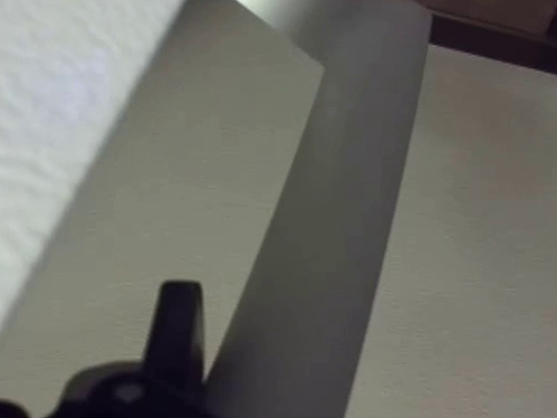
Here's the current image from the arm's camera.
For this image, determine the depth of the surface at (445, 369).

1004 mm

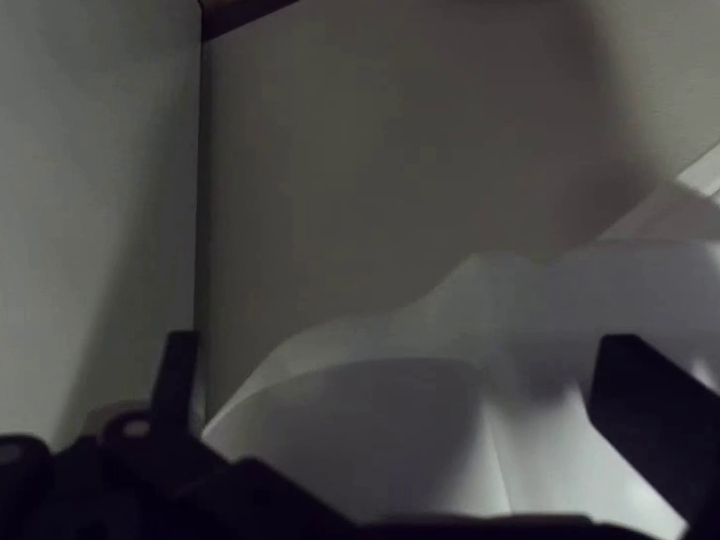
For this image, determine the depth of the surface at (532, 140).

1033 mm

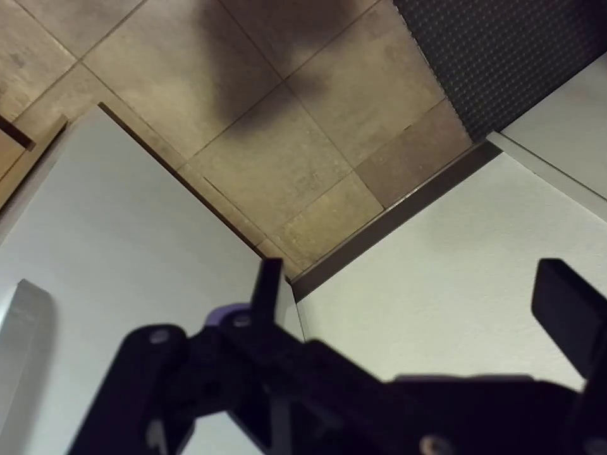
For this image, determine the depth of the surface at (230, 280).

1139 mm

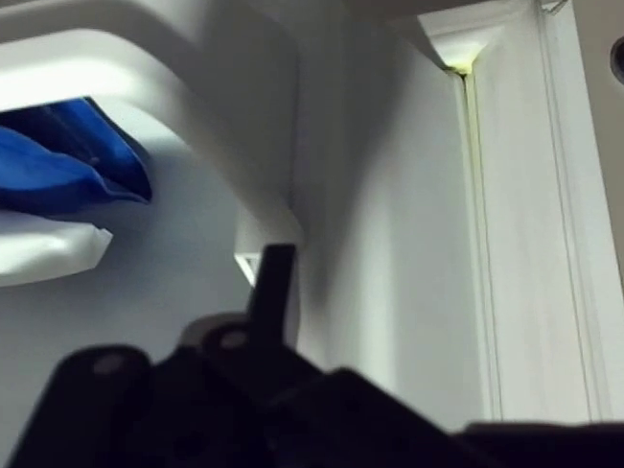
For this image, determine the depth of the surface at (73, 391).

105 mm

